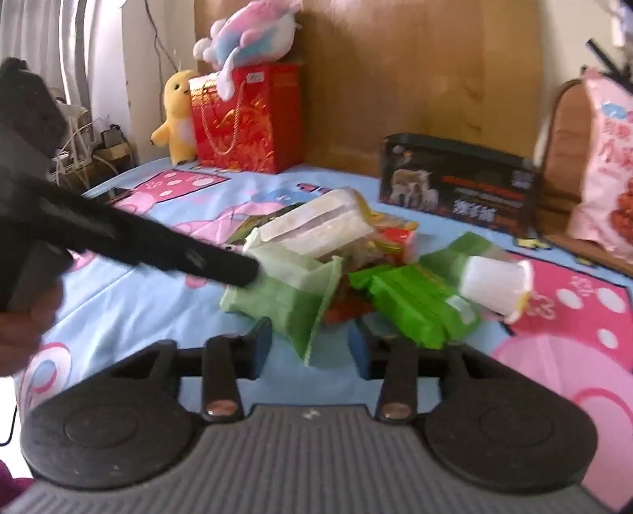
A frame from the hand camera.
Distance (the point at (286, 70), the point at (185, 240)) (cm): 44.2
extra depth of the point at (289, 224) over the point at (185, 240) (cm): 9.2
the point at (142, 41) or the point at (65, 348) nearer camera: point at (65, 348)
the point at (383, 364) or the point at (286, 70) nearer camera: point at (383, 364)
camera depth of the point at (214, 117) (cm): 49.2
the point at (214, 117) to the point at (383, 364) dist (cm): 53.8
